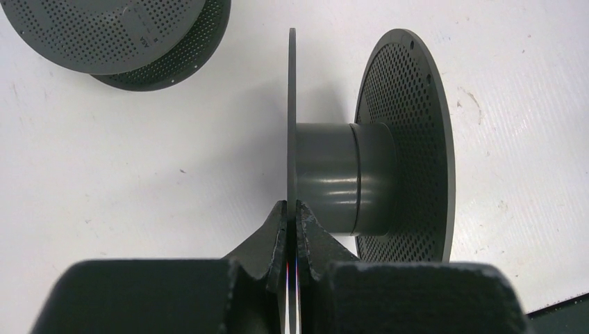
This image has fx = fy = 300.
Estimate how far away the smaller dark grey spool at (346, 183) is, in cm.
18.8
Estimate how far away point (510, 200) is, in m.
0.315
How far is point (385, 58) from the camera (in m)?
0.196
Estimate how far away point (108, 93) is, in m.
0.332
